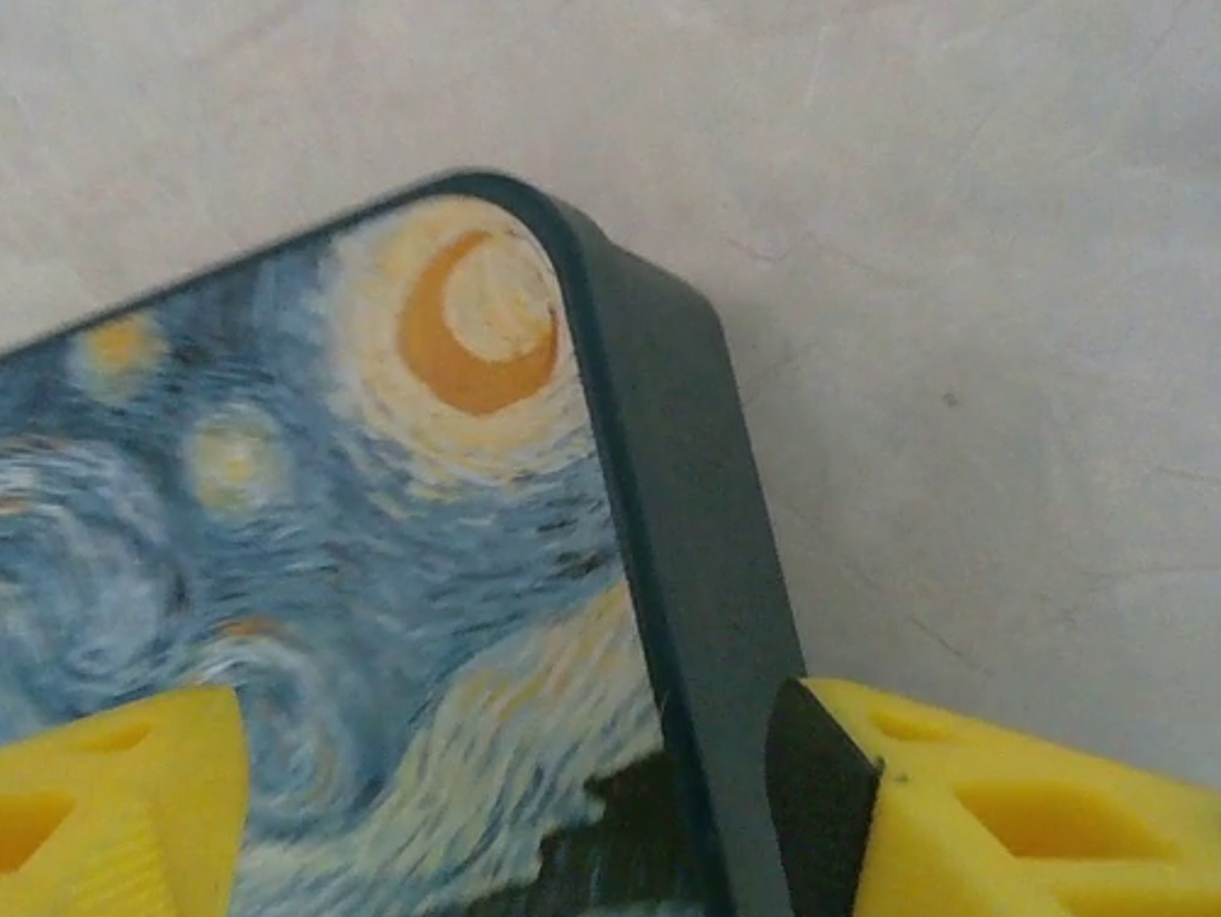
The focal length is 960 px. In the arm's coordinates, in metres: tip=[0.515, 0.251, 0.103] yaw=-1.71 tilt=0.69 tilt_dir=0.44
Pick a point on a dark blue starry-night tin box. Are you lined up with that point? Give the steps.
Dark blue starry-night tin box: pixel (402, 477)
Going straight down, the gripper lands at: (526, 722)
Error right in the image ≈ -0.015 m
Error up in the image ≈ 0.025 m
Image right, in the arm's axes = (cos(yaw), sin(yaw)) = (cos(-1.71), sin(-1.71)) = (-0.139, -0.990)
Image up, in the arm's axes = (-sin(yaw), cos(yaw)) = (0.990, -0.139)
Move = error right × image right + error up × image up = -0.015 × (-0.139, -0.990) + 0.025 × (0.990, -0.139) = (0.027, 0.011) m
New position = tip + move = (0.515, 0.251) + (0.027, 0.011) = (0.542, 0.262) m
Distance to move = √(0.027² + 0.011²) = 0.029 m
Lined up (within 0.02 m)? 0.029 ≥ 0.02, so no
